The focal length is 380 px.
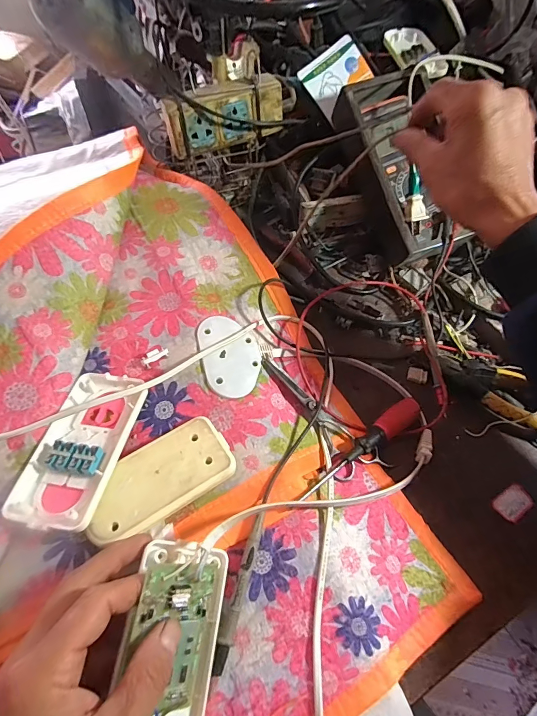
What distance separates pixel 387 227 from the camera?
0.46m

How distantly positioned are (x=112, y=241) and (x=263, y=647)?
14.38 inches

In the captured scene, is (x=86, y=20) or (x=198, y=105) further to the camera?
(x=198, y=105)

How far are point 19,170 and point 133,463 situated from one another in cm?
45.8

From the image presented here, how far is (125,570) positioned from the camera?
24.7 centimetres

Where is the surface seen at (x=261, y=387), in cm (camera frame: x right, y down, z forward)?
(-0.6, 2.8, 34.9)

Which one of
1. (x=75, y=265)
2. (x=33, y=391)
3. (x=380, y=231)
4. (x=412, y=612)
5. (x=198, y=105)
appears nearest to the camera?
(x=412, y=612)

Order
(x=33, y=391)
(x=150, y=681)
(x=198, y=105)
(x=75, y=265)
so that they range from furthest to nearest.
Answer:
(x=198, y=105), (x=75, y=265), (x=33, y=391), (x=150, y=681)

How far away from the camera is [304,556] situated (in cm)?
28.2

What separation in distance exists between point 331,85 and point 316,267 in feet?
0.77

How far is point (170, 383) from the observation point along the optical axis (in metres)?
0.34

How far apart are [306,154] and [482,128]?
0.30 metres

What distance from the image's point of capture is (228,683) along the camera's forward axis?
0.24 m

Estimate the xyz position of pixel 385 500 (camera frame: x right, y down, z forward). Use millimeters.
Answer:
(103, 125, 325)

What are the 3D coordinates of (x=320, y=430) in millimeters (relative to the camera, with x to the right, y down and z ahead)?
(49, 68, 348)

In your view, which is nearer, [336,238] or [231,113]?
[231,113]

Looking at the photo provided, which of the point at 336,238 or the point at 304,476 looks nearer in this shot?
the point at 304,476

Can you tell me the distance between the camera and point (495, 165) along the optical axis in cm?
28.3

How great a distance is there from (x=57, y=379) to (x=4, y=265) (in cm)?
10.3

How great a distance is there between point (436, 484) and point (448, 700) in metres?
0.88

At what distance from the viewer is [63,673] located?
0.18 metres

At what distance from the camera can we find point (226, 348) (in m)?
0.35

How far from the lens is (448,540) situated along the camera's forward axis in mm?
314
